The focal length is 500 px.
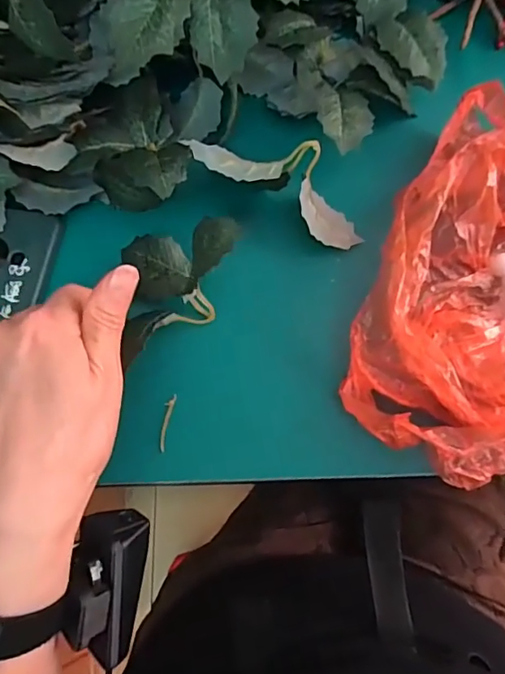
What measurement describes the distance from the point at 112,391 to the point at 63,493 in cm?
5.0

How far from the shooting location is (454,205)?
30.8 cm

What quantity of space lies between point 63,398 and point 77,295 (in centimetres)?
6.1

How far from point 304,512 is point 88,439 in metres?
0.286

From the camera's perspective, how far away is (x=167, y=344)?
11.92 inches

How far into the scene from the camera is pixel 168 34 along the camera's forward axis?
273 mm

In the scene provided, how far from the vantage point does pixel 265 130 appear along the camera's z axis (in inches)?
14.18

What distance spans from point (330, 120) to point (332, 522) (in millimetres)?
335

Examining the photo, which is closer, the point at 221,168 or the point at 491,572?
the point at 221,168

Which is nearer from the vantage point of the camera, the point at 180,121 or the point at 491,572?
the point at 180,121

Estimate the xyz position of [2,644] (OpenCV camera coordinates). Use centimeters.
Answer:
(-10.3, 12.6, 20.8)

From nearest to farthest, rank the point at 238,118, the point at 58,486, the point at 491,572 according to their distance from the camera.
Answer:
1. the point at 58,486
2. the point at 238,118
3. the point at 491,572

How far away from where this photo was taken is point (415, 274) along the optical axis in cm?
29.1

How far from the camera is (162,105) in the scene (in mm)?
331

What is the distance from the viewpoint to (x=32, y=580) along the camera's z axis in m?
0.208

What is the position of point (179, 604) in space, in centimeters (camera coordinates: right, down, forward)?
(-5.9, 21.8, 41.2)

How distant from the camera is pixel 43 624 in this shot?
0.219m

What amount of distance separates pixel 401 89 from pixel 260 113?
0.323ft

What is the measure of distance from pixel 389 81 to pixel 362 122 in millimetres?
41

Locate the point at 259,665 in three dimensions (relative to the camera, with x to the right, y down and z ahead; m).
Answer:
(0.004, 0.176, 0.271)

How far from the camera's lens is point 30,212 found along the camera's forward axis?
332mm

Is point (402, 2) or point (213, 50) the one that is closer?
point (213, 50)

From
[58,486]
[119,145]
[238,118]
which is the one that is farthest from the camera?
[238,118]
